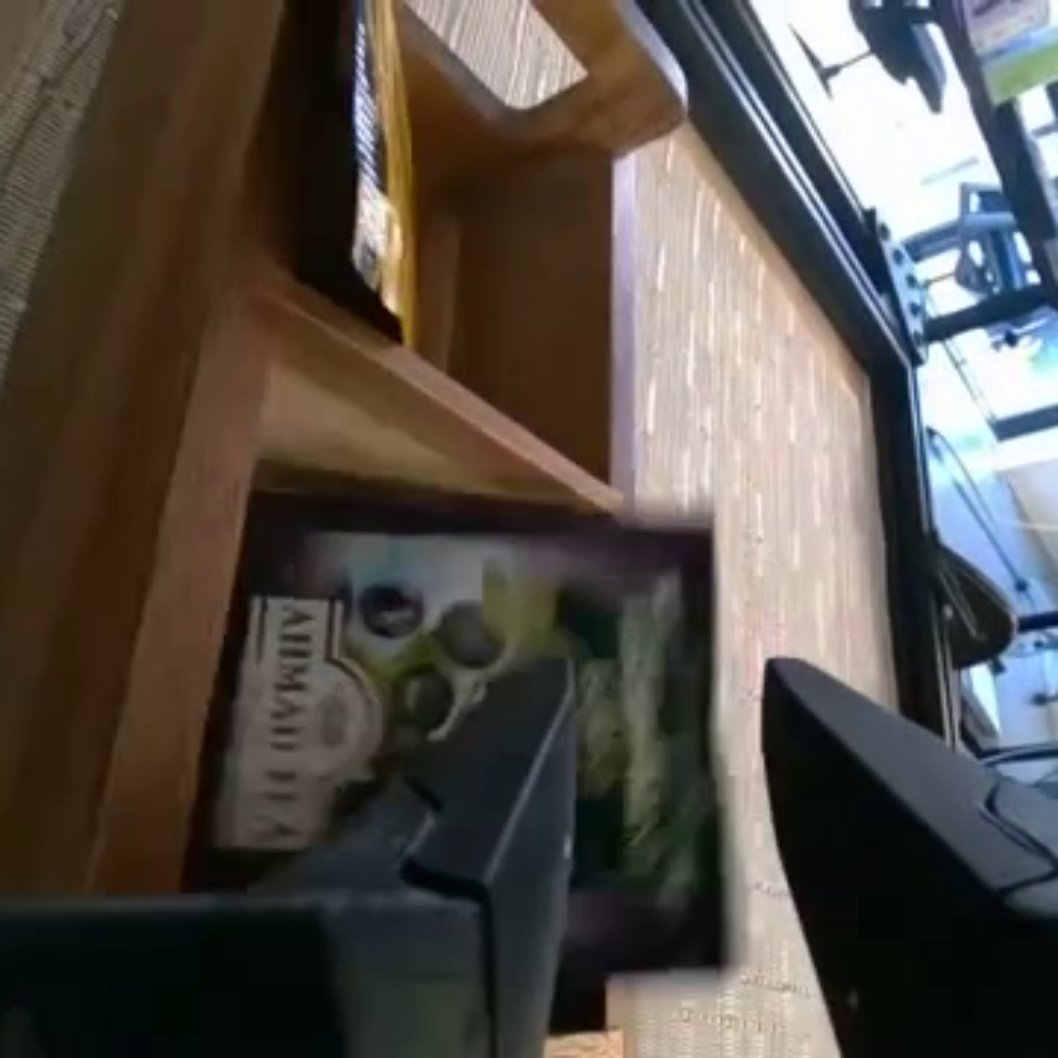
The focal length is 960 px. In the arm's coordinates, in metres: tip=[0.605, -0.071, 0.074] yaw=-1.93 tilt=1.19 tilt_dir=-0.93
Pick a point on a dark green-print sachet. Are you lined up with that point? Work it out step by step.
Dark green-print sachet: pixel (642, 697)
Spot straight below the gripper: (275, 795)
Error right in the picture ≈ 0.017 m
Error up in the picture ≈ 0.009 m
Picture right, in the arm's axes = (cos(yaw), sin(yaw)) = (cos(-1.93), sin(-1.93)) = (-0.352, -0.936)
Picture up, in the arm's axes = (-sin(yaw), cos(yaw)) = (0.936, -0.352)
Move = error right × picture right + error up × picture up = 0.017 × (-0.352, -0.936) + 0.009 × (0.936, -0.352) = (0.002, -0.019) m
Goal = tip + move = (0.605, -0.071) + (0.002, -0.019) = (0.607, -0.090) m
Length of the move = √(0.002² + (-0.019)²) = 0.019 m
Lined up (within 0.02 m)? 0.019 < 0.02, so yes
